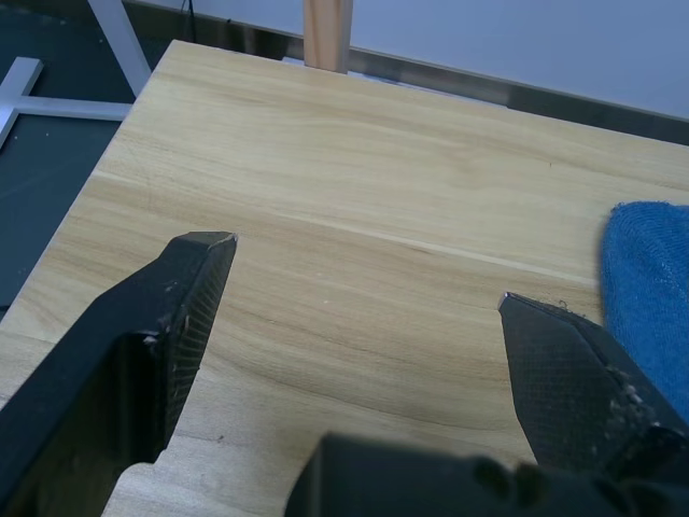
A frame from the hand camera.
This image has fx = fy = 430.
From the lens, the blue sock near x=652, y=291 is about 18 cm away.
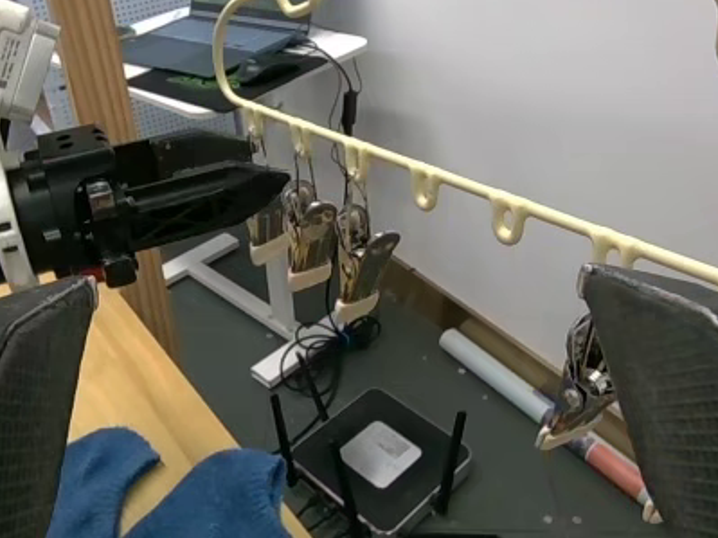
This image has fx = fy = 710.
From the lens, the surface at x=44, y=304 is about 8 cm away.
